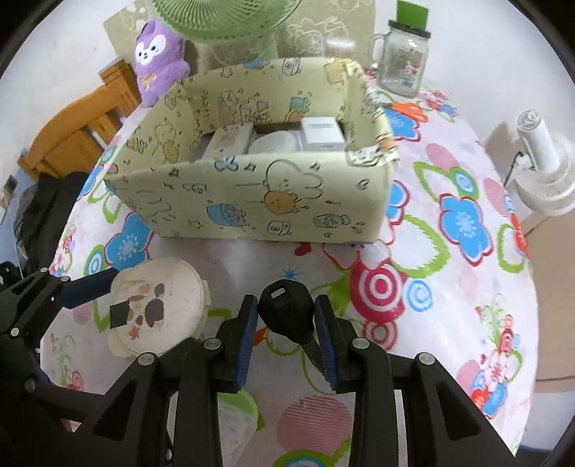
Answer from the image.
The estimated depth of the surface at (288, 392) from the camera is 13.9 cm.
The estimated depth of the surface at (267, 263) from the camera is 18.3 cm.
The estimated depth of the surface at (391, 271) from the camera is 16.9 cm.
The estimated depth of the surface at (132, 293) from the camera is 12.2 cm.
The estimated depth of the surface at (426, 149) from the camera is 22.4 cm.
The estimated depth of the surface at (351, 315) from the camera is 15.9 cm.
